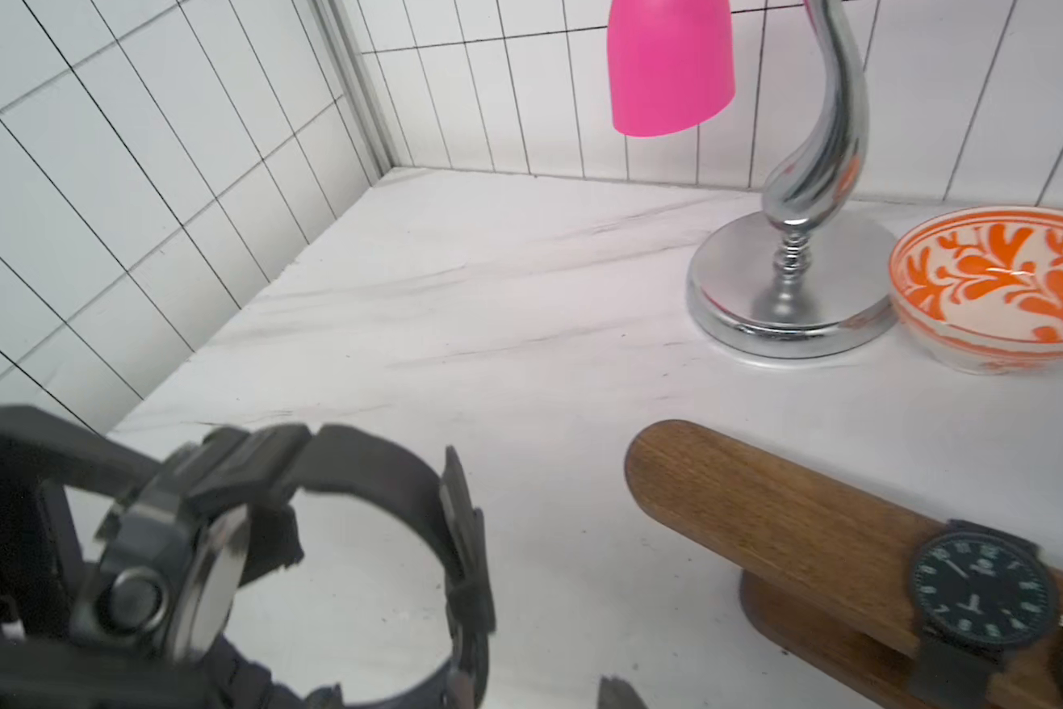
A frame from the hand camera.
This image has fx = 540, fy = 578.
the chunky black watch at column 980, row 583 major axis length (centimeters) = 6.8
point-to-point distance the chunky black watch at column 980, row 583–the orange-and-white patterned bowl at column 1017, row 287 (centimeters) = 26.4
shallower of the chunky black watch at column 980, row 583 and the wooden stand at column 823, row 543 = chunky black watch
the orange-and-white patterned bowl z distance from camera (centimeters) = 35.7
